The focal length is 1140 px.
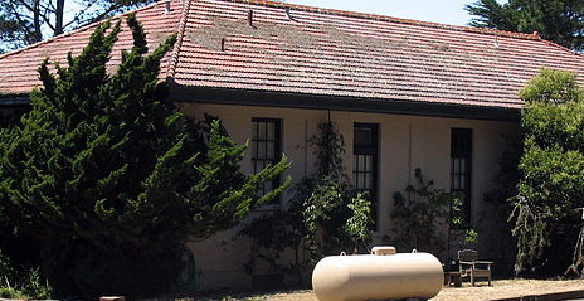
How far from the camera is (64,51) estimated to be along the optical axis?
2494 cm

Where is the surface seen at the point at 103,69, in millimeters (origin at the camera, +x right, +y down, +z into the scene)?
(-3221, -1380, 19641)

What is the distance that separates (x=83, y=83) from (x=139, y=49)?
112 centimetres

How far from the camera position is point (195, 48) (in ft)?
72.5

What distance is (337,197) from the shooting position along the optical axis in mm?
21603

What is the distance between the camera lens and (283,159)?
20.1 m

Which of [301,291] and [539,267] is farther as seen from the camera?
[539,267]

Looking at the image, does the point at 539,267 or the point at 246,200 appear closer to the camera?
the point at 246,200

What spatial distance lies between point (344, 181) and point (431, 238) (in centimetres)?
244

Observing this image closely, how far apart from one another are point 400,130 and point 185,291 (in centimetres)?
622

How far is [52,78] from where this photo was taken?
20.0 m

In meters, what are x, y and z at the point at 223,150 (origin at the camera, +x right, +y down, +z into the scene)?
(-1.17, 0.00, 19.64)

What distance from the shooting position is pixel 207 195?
63.3 ft

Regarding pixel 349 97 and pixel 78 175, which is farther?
pixel 349 97

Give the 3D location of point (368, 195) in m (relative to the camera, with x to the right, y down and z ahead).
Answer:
(1.52, 0.91, 22.89)

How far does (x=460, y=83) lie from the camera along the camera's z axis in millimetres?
25729

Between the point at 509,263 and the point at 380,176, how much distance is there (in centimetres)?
403

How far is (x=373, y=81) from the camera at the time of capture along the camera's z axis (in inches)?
938

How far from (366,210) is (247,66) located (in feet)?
11.9

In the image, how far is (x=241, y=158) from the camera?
65.0ft

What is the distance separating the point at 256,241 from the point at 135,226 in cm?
331
